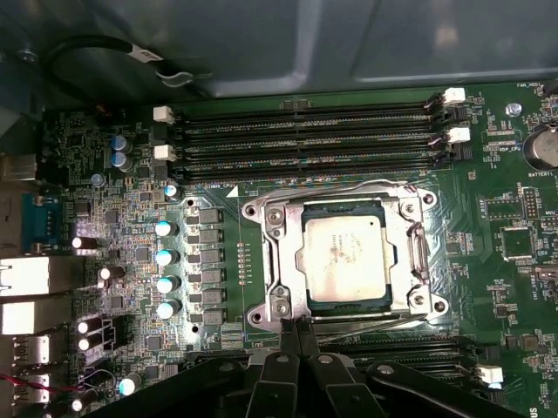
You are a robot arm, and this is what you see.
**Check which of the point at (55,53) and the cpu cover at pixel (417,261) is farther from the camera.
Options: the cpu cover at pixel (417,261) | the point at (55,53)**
the cpu cover at pixel (417,261)

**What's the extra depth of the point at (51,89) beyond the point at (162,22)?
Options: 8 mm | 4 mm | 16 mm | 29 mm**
29 mm

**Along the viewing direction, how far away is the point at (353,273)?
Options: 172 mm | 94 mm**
172 mm

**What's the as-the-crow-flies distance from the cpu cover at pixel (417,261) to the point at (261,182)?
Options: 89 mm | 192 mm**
89 mm

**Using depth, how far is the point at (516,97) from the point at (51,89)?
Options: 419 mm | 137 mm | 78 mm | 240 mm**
240 mm

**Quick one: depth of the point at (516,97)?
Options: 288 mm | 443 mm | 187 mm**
187 mm

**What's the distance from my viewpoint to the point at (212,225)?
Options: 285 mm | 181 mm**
181 mm

